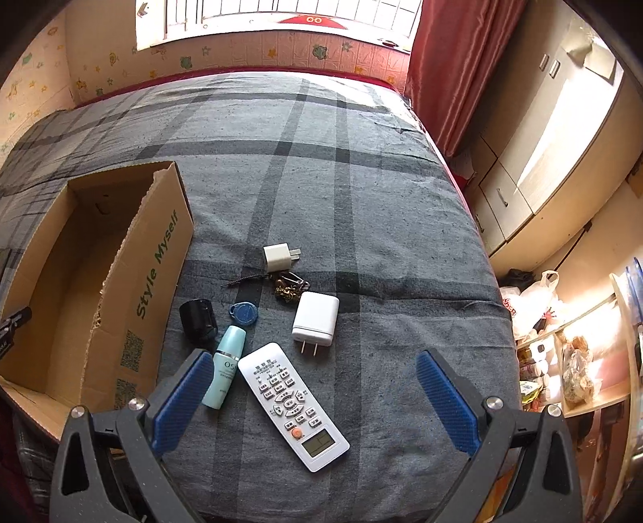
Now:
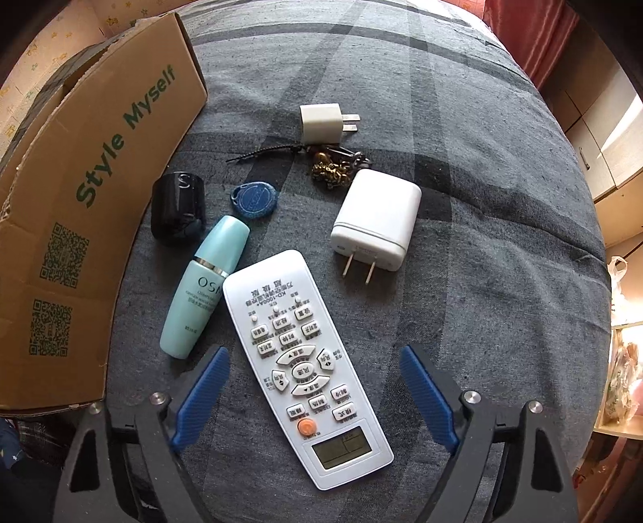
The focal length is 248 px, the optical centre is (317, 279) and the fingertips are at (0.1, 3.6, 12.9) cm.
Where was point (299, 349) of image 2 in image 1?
[285, 392]
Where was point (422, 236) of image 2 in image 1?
[343, 323]
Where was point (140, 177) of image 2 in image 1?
[165, 296]
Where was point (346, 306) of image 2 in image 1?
[305, 368]
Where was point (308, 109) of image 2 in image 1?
[268, 250]
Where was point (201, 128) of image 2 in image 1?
[195, 256]
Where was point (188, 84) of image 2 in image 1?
[184, 223]
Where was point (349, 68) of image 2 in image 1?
[291, 200]
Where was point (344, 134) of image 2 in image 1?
[291, 262]
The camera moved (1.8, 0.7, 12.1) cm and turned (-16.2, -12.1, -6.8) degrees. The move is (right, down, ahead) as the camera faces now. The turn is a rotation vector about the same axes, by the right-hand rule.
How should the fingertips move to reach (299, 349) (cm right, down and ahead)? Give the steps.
Match in image 1: (285, 392)
Lens distortion: too large to triangulate
Depth by eye ≈ 11.7 cm
Right of the camera = (x − centre x) × depth ÷ focal length = (299 − 317) × 11.7 ÷ 248 = -0.8 cm
Down from the camera = (y − centre y) × depth ÷ focal length = (349 − 279) × 11.7 ÷ 248 = 3.3 cm
Offset = (right, down, depth) − fingertips = (-0.8, 3.3, 11.7) − (0.1, 3.6, 12.9) = (-0.9, -0.3, -1.2) cm
Between the fingers? yes
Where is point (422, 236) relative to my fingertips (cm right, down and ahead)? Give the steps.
Match in image 1: (343, 323)
Lens distortion: too large to triangulate
Depth by eye ≈ 14.3 cm
Right of the camera ≈ 6.5 cm
Down from the camera ≈ -2.7 cm
Offset = (right, down, depth) − fingertips = (6.5, -2.7, 14.3) − (0.1, 3.6, 12.9) = (6.4, -6.3, 1.4) cm
Between the fingers? no
